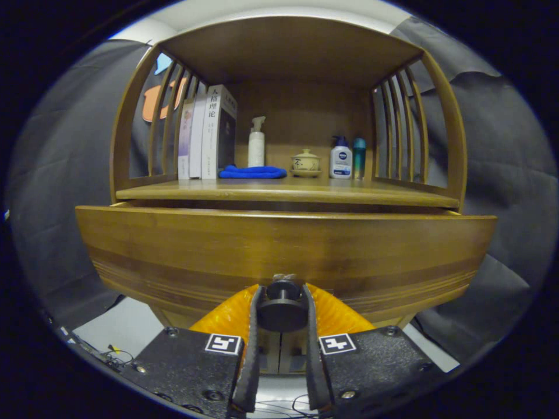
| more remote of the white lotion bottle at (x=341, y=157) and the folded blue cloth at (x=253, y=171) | the white lotion bottle |
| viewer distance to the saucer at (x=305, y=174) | 47 centimetres |
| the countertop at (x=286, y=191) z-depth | 20 centimetres |
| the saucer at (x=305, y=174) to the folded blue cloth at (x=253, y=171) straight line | 14 centimetres |
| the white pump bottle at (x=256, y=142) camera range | 49 centimetres |
